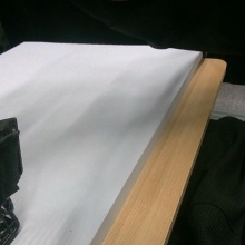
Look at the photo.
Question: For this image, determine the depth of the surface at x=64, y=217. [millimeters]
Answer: approx. 217 millimetres

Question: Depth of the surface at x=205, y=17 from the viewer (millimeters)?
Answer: approx. 252 millimetres

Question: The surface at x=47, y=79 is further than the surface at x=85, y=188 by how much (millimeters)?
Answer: approx. 224 millimetres

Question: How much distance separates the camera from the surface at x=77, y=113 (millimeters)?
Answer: approx. 355 millimetres

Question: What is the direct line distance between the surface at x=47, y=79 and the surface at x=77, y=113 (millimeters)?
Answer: approx. 153 millimetres

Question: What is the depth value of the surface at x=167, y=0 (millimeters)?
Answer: approx. 235 millimetres

